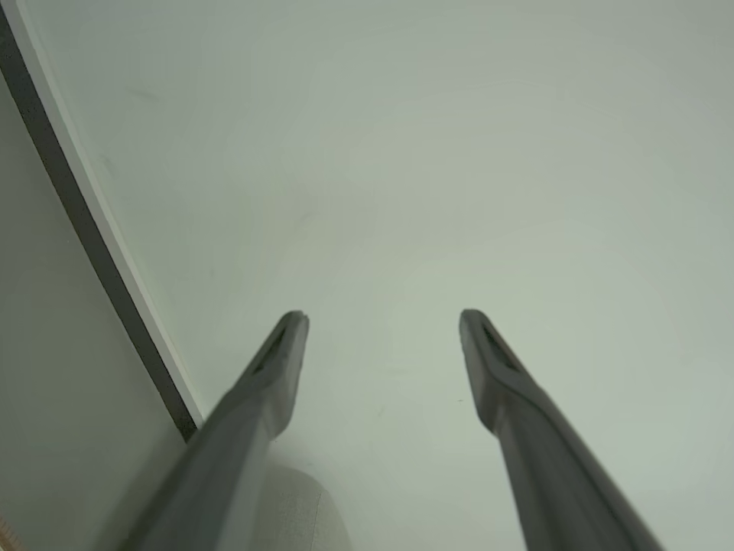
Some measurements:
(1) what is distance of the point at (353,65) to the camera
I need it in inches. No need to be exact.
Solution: 20in.
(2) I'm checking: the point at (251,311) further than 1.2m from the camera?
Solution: No.
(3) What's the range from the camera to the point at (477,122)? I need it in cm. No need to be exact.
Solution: 52cm.
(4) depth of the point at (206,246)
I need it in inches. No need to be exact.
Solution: 24in.
